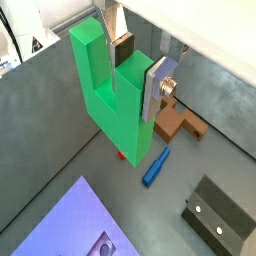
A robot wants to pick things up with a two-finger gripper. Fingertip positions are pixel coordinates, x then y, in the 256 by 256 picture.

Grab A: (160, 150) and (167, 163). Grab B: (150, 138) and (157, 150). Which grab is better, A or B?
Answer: A

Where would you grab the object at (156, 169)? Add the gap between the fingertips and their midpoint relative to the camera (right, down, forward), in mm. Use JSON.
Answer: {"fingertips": [[150, 160], [163, 174]], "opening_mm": 44, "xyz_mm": [84, 74, 410]}

